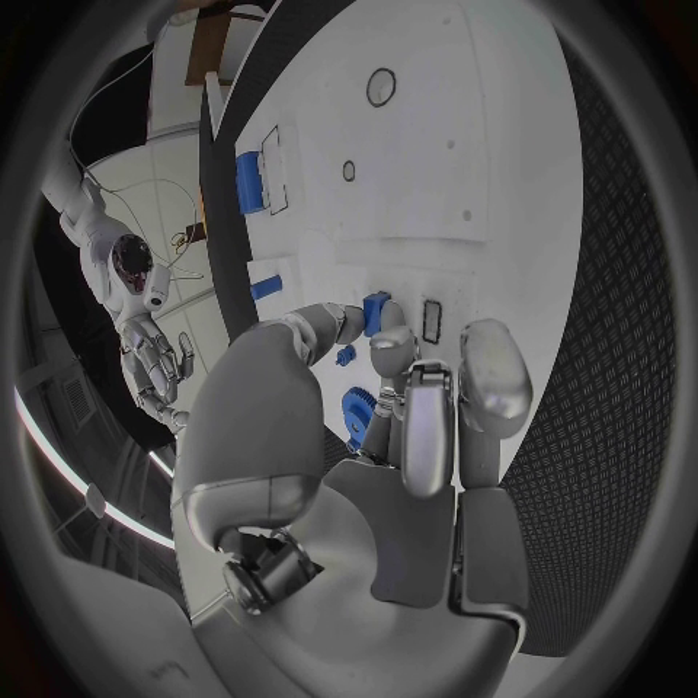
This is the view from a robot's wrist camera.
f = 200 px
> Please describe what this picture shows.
A metallic robotic hand reaches over a white work surface holding blue parts and black outlined shapes, with a white robot visible to the left.
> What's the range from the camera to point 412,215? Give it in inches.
The camera is 4.0 inches from point 412,215.
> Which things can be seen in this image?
The image shows a silver robotic hand, blue parts including toothed gears, a white surface with black outlines, a dark textured surface, and a white robot.
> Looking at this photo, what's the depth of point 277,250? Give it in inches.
Somewhere near 9.0 inches.
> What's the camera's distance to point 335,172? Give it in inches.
5.0 inches or so.
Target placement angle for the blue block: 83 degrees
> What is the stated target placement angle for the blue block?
The stated target placement angle is 83 degrees.
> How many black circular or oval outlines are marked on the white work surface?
There are two such outlines on the white work surface.
